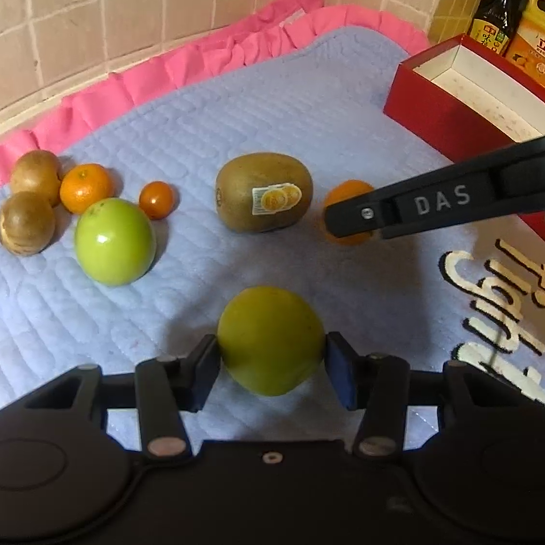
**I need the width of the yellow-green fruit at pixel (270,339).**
43mm.

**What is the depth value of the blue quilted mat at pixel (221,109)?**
324mm.

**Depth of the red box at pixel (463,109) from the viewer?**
293mm.

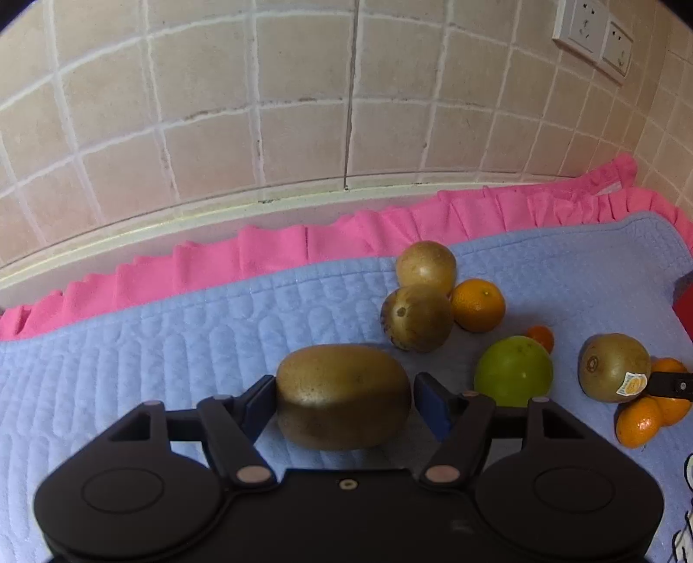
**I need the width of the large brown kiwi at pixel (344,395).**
59mm.

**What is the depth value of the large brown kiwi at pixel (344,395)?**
128mm.

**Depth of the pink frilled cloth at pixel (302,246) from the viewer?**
233mm.

